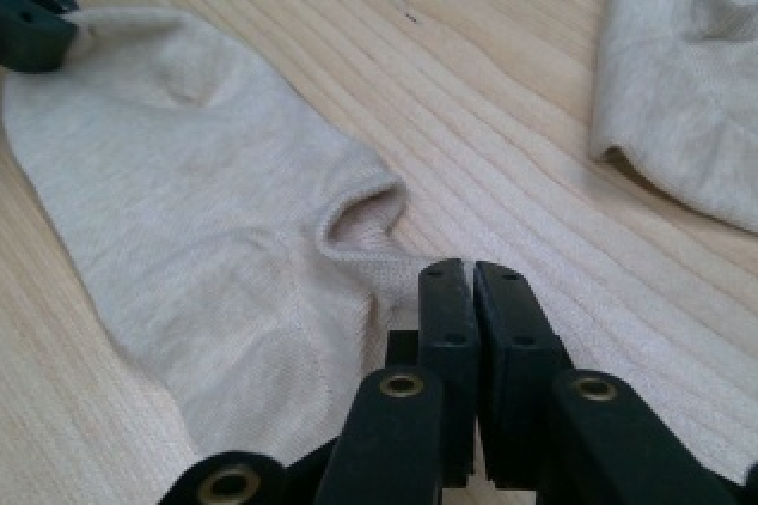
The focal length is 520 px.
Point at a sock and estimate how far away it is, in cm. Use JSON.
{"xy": [223, 207], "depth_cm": 13.0}
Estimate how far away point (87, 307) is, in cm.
13.8
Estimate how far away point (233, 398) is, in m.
0.11
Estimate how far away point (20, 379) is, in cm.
13.2
